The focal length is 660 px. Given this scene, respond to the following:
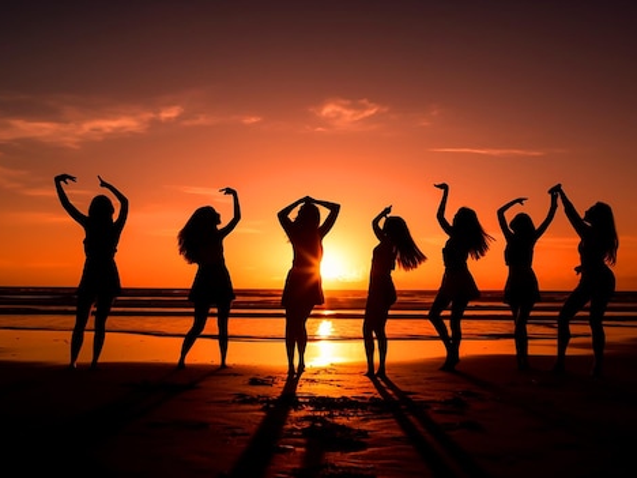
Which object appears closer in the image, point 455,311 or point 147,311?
point 455,311

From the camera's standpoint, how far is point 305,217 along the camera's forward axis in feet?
32.5

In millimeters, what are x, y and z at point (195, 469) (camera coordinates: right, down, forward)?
(-860, 1607, 4655)

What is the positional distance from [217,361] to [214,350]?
78.2 inches

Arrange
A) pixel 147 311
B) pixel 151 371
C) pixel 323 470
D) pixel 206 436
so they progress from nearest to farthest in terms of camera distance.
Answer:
1. pixel 323 470
2. pixel 206 436
3. pixel 151 371
4. pixel 147 311

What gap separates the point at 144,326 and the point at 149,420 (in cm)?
1624

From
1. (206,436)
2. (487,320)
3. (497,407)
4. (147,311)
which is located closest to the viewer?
(206,436)

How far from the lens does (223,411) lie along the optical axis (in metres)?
6.86

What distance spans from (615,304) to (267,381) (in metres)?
48.1

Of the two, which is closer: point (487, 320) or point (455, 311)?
point (455, 311)

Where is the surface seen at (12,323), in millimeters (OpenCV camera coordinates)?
(-10372, 2868, 22708)

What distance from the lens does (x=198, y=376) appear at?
9.64m

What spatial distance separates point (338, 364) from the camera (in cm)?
1156

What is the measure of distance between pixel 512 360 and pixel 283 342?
617cm

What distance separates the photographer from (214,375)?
32.2 feet

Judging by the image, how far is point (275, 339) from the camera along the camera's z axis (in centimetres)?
1723

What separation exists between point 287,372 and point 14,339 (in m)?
9.15

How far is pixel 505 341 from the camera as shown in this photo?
1750 centimetres

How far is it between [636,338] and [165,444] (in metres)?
16.6

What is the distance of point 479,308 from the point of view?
3957 cm

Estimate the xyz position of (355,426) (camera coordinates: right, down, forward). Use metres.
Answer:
(0.35, 1.73, 6.12)

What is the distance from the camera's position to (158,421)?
628 centimetres

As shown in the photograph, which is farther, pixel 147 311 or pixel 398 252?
pixel 147 311
